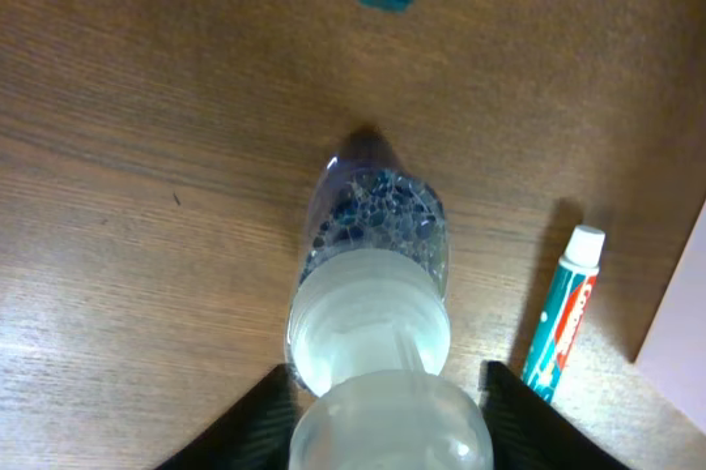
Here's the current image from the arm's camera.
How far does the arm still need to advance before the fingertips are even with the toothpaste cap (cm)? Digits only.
13.5
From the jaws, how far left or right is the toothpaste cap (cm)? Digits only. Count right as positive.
10.5
